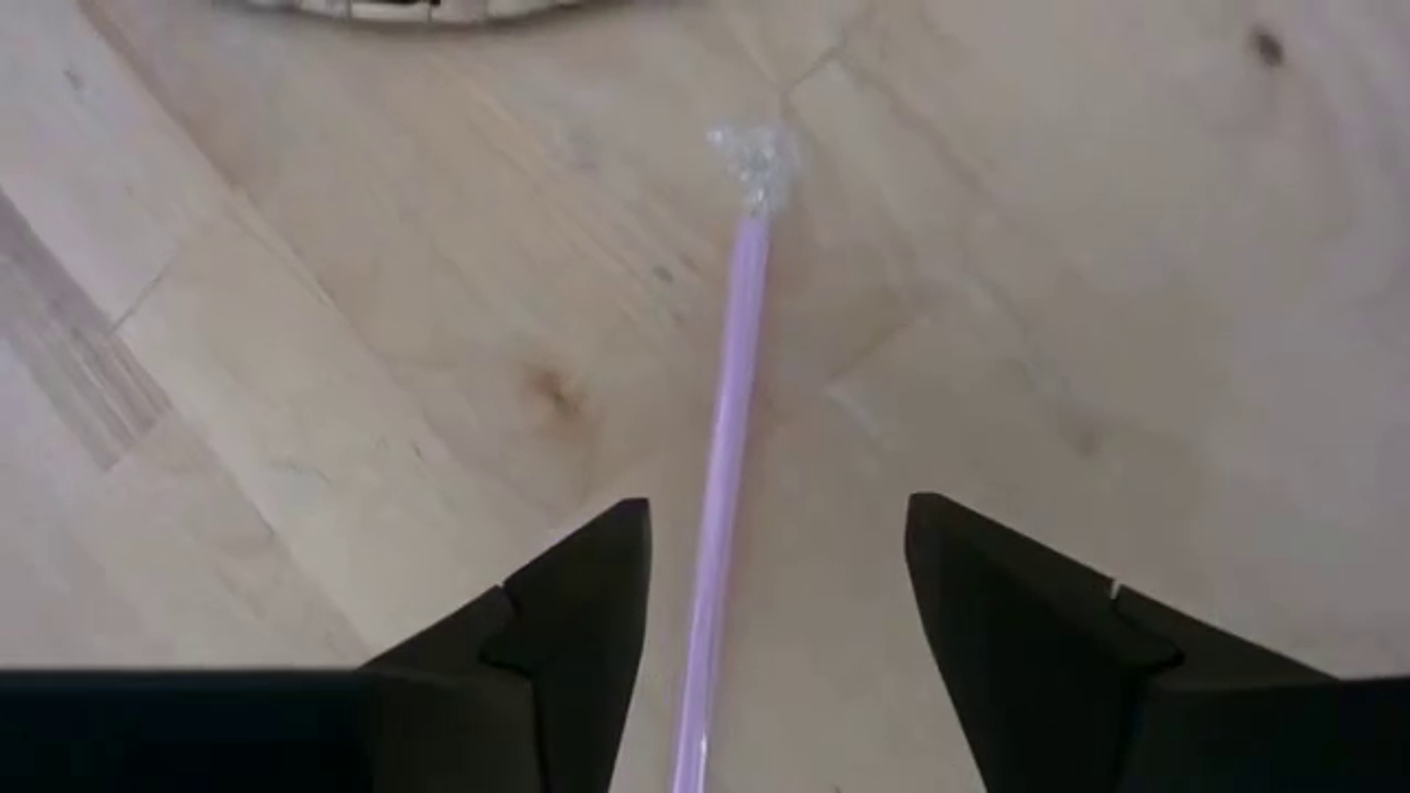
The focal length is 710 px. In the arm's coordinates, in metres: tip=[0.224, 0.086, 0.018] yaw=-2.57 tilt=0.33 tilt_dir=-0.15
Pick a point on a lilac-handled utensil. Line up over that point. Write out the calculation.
Lilac-handled utensil: pixel (732, 443)
Where the gripper would land: (799, 479)
Gap right in the image ~ -0.014 m
Gap up in the image ~ 0.006 m
Image right, in the arm's axes = (cos(yaw), sin(yaw)) = (cos(-2.57), sin(-2.57)) = (-0.841, -0.541)
Image up, in the arm's axes = (-sin(yaw), cos(yaw)) = (0.541, -0.841)
Move = gap right * image right + gap up * image up = -0.014 * (-0.841, -0.541) + 0.006 * (0.541, -0.841) = (0.015, 0.003) m
New position = tip + move = (0.224, 0.086) + (0.015, 0.003) = (0.239, 0.089) m
Distance to move = sqrt(0.015**2 + 0.003**2) = 0.015 m
Lined up to begin with (within 0.02 m)? 0.015 < 0.02, so yes
